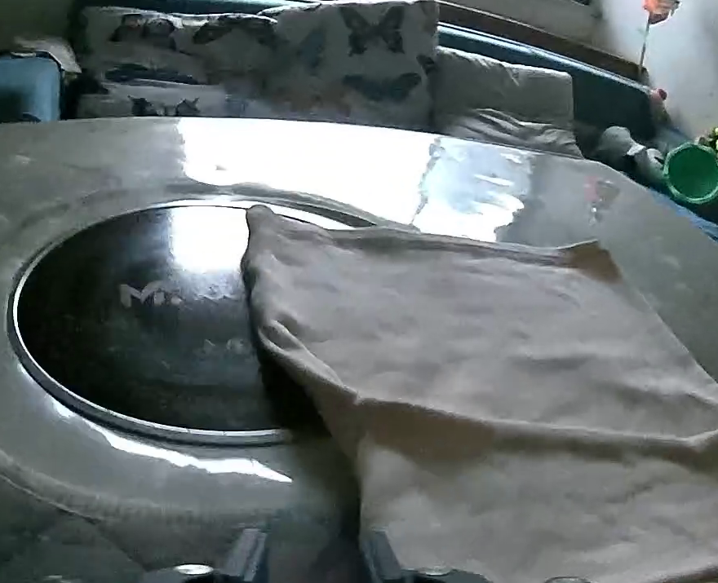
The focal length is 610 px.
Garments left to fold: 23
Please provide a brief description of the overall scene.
A beige cloth lies across a shiny table that has a round black panel set into it. Behind the table is a blue seat with cushions, some of which have a butterfly pattern, and a green round object is visible at the right. Two dark gripper tips appear at the bottom edge.
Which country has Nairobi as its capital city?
Nairobi is the capital city of Kenya.
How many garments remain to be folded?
23 garments
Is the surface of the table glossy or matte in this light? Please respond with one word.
Glossy
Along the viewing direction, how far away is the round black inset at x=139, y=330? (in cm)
27.8 centimetres.
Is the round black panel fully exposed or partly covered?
Partly covered
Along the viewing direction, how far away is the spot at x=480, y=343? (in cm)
32.3 centimetres.
